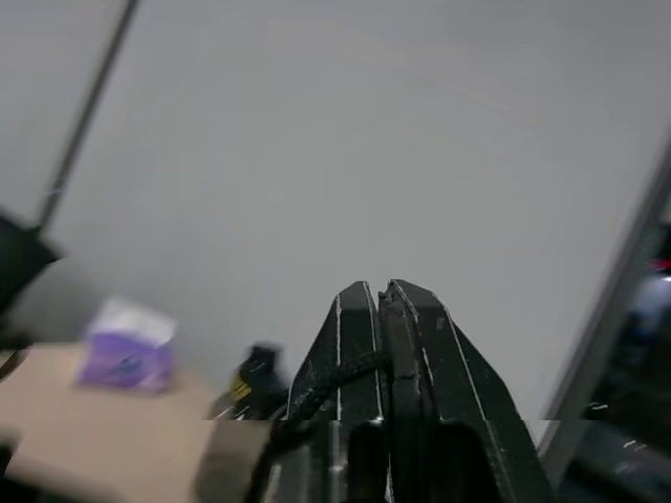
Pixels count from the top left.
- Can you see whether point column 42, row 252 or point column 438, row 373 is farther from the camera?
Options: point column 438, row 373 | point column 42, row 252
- point column 42, row 252
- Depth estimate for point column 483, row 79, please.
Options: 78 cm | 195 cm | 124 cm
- 78 cm
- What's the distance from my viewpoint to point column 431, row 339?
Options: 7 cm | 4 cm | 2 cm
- 7 cm
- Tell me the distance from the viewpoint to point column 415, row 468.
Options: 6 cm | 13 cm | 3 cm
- 6 cm
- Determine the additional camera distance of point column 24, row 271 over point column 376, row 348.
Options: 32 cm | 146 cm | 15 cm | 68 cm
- 68 cm
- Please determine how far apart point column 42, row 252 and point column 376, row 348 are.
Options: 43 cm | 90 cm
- 90 cm
